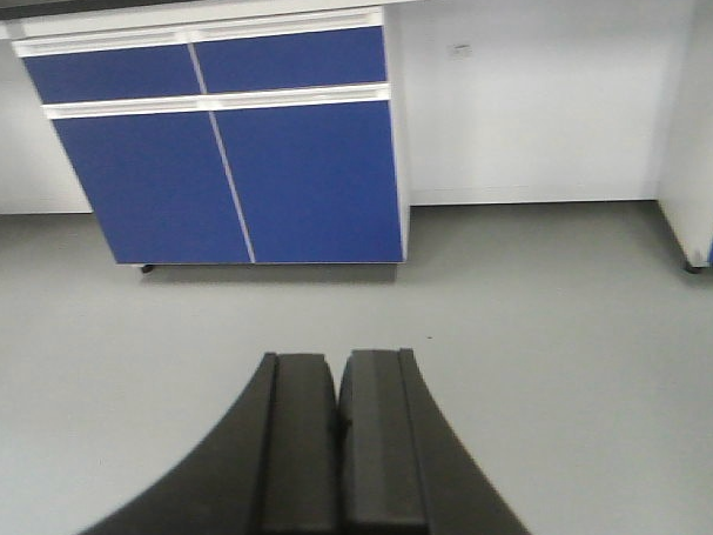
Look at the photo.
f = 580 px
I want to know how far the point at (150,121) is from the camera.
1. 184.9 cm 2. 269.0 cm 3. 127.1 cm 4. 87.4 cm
3
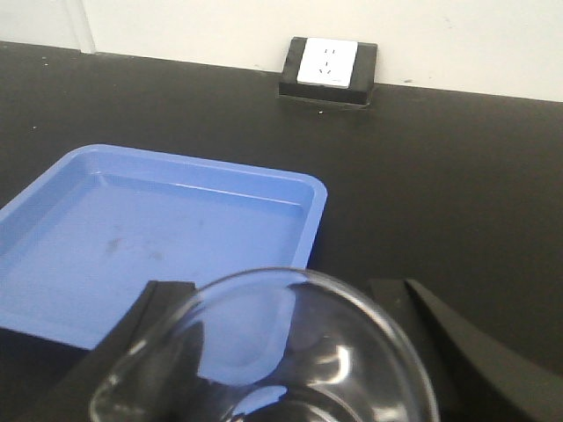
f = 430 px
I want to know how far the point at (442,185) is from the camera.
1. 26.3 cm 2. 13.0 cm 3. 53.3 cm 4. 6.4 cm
3
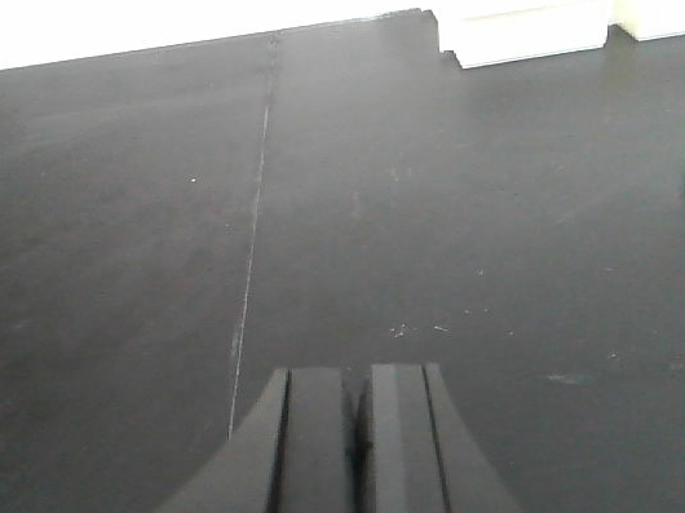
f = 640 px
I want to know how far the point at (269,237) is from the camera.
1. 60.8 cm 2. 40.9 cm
2
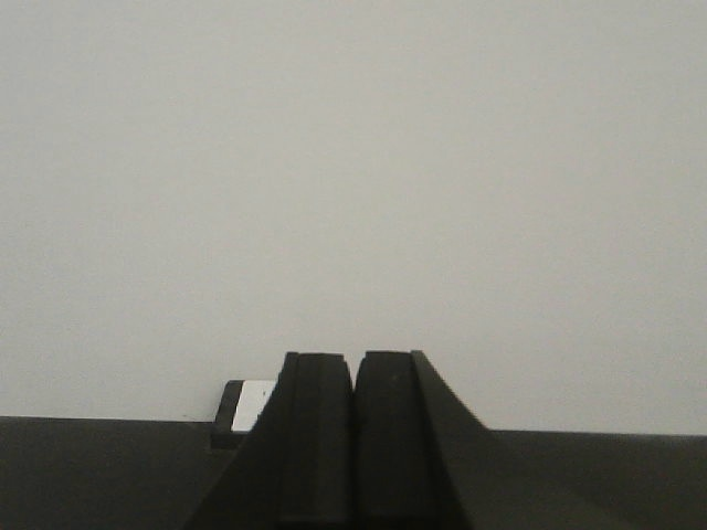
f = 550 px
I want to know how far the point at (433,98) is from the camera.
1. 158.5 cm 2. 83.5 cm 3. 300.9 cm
2
